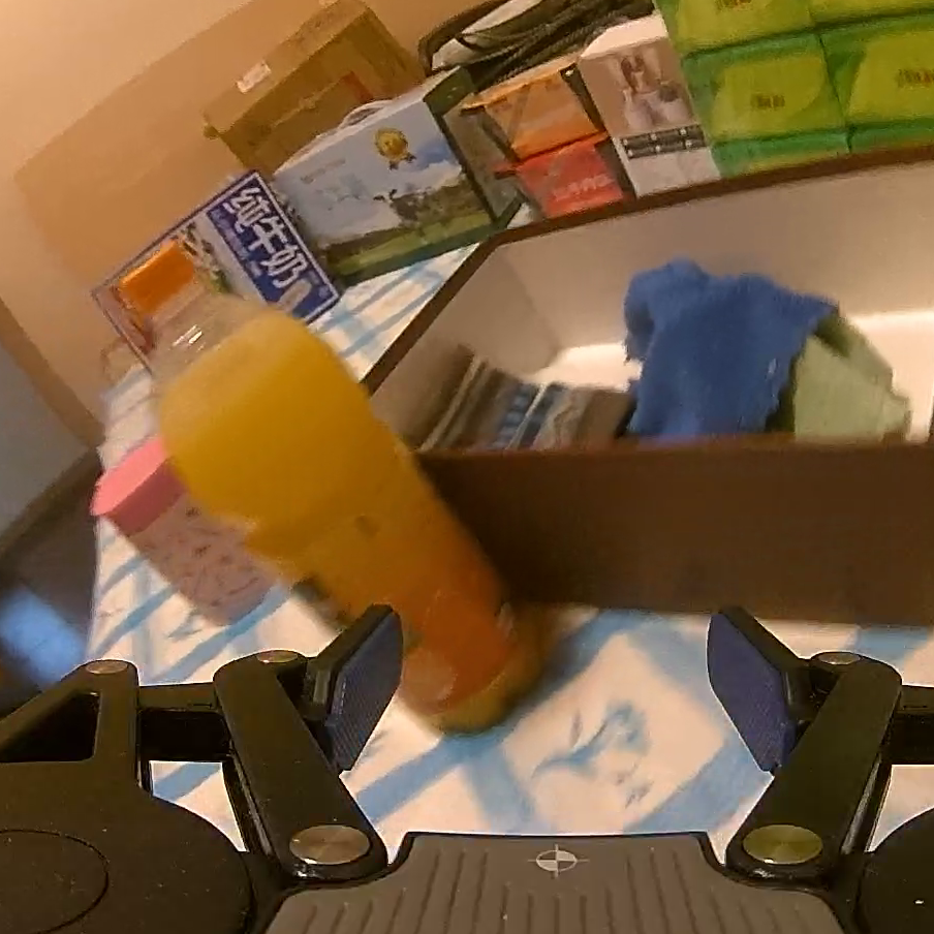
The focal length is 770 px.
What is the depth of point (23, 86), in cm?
132.7
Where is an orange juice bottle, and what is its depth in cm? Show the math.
Position in the image: (341, 488)
Edges: (245, 547), (395, 434)
Apparent size = sqrt((395 - 245)^2 + (547 - 434)^2) = 188 px
True size ≈ 8.2 cm
Distance from the camera = focal length * true size / apparent size = 770 * 8.2 / 188 = 33.6 cm
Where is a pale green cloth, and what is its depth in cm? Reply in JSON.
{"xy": [852, 390], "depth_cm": 35.2}
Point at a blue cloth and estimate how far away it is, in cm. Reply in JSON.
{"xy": [713, 353], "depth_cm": 37.6}
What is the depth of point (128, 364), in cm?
139.5
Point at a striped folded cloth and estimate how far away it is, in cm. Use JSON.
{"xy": [527, 410], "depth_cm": 51.6}
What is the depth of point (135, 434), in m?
1.03
